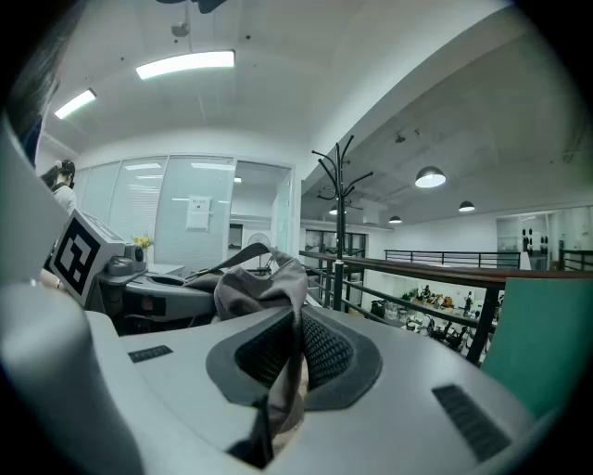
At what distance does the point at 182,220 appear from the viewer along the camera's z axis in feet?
5.429

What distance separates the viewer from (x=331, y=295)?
1431mm

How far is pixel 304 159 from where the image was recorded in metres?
2.202

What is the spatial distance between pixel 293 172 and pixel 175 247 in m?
2.121

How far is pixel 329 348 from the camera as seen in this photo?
6.9 centimetres

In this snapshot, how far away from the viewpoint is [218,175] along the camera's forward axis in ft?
6.031

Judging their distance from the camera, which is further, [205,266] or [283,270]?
[205,266]

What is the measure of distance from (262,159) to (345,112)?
1362 millimetres

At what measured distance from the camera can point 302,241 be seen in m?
5.599

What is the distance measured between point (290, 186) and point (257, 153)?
0.753m

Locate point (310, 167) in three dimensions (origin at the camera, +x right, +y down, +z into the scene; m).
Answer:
(0.234, -1.058, 1.974)

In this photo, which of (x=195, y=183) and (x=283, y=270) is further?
(x=195, y=183)

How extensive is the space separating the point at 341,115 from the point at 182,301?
6.132 ft

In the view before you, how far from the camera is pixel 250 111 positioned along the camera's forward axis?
1885mm

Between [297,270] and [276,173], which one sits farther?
[276,173]

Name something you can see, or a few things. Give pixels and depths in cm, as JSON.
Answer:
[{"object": "coat rack", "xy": [340, 199], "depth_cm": 76.8}]

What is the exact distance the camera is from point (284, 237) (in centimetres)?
232.3

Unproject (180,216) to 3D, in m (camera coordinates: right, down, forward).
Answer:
(-1.634, -0.296, 1.645)
